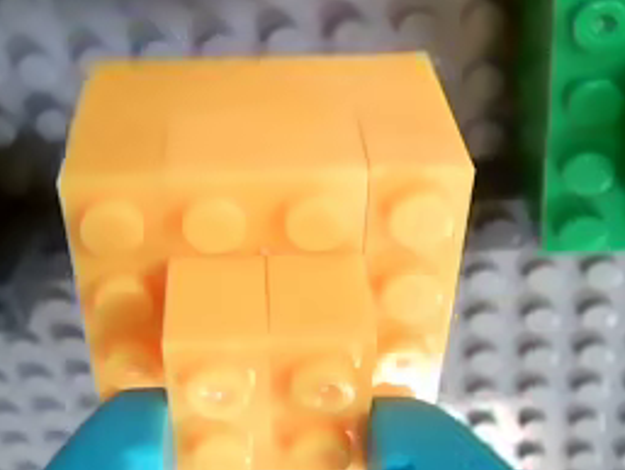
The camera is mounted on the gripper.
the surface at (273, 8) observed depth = 10 centimeters
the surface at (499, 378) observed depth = 13 centimeters
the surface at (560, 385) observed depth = 13 centimeters
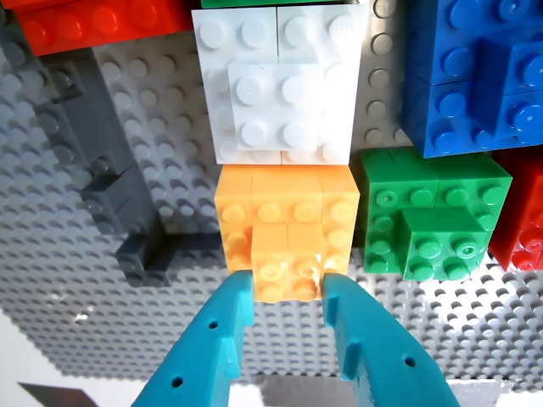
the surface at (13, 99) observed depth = 9 centimeters
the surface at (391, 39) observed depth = 7 centimeters
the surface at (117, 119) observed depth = 9 centimeters
